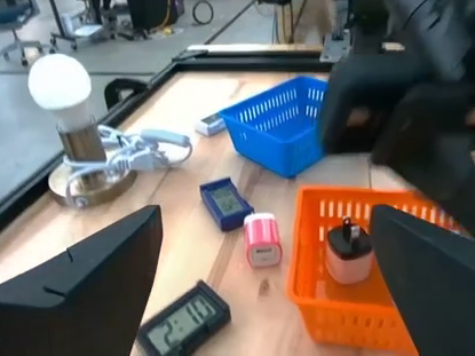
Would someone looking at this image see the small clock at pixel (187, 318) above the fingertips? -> no
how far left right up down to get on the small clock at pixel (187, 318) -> 4 cm to the left, then 14 cm down
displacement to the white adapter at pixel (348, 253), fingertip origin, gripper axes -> 7 cm to the right, then 10 cm down, then 13 cm forward
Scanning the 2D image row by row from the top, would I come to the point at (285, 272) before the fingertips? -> no
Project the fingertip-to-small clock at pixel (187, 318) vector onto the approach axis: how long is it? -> about 11 cm
